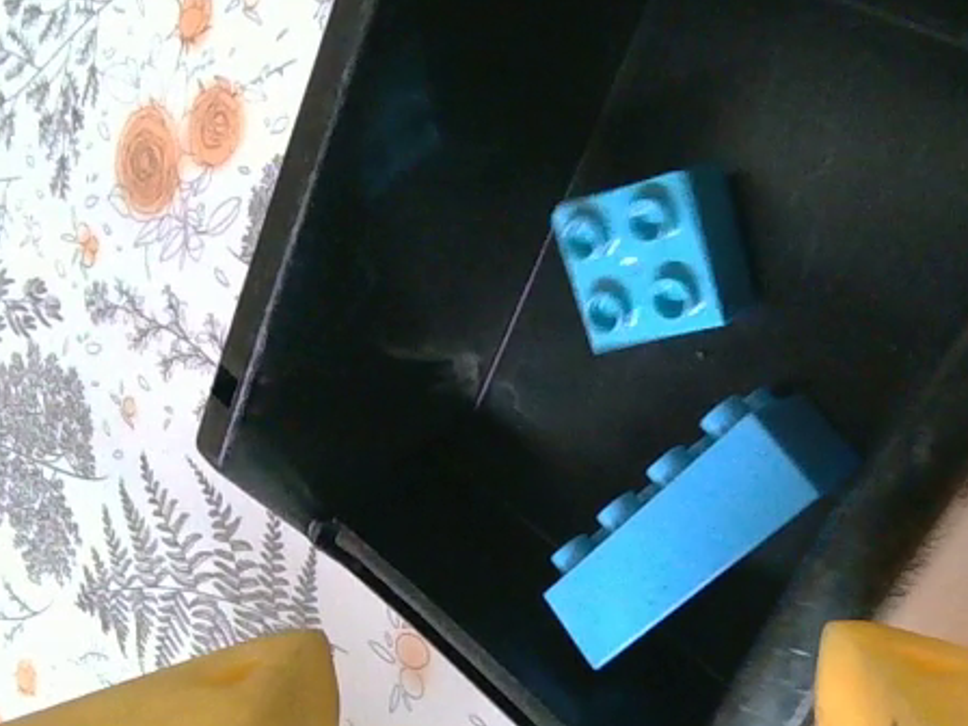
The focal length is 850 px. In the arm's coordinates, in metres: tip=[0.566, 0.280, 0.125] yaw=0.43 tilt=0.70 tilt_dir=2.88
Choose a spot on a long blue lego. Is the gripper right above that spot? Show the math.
Long blue lego: at (701, 528)
Going straight down, the gripper lands at: (782, 534)
Offset right in the image ≈ -0.016 m
Offset up in the image ≈ -0.001 m
Image right, in the arm's axes = (cos(yaw), sin(yaw)) = (cos(0.43), sin(0.43)) = (0.909, 0.417)
Image up, in the arm's axes = (-sin(yaw), cos(yaw)) = (-0.417, 0.909)
Move = offset right × image right + offset up × image up = -0.016 × (0.909, 0.417) + (-0.001) × (-0.417, 0.909) = (-0.014, -0.008) m
New position = tip + move = (0.566, 0.280) + (-0.014, -0.008) = (0.552, 0.272) m
Length of the move = √((-0.014)² + (-0.008)²) = 0.016 m
Lined up (within 0.02 m)? 0.016 < 0.02, so yes
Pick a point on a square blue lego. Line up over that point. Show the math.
Square blue lego: at (653, 262)
Going straight down, the gripper lands at: (782, 534)
Offset right in the image ≈ -0.028 m
Offset up in the image ≈ 0.050 m
Image right, in the arm's axes = (cos(yaw), sin(yaw)) = (cos(0.43), sin(0.43)) = (0.909, 0.417)
Image up, in the arm's axes = (-sin(yaw), cos(yaw)) = (-0.417, 0.909)
Move = offset right × image right + offset up × image up = -0.028 × (0.909, 0.417) + 0.050 × (-0.417, 0.909) = (-0.046, 0.034) m
New position = tip + move = (0.566, 0.280) + (-0.046, 0.034) = (0.520, 0.314) m
Length of the move = √((-0.046)² + 0.034²) = 0.057 m
Lined up before moving (within 0.02 m)? 0.057 ≥ 0.02, so no
